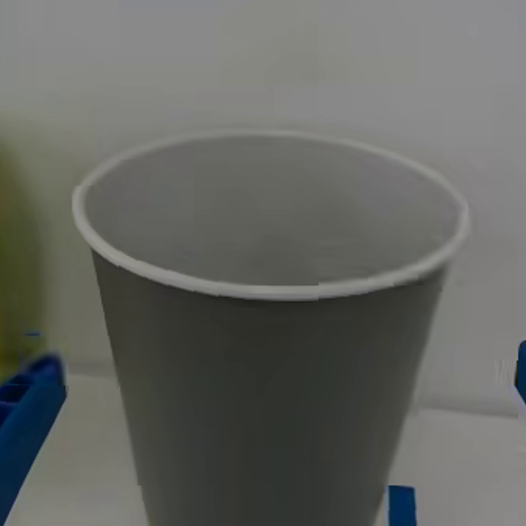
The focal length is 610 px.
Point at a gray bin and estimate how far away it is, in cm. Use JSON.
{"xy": [269, 419], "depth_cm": 27.8}
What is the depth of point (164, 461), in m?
0.319
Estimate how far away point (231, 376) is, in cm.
26.6
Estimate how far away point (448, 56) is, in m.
0.392
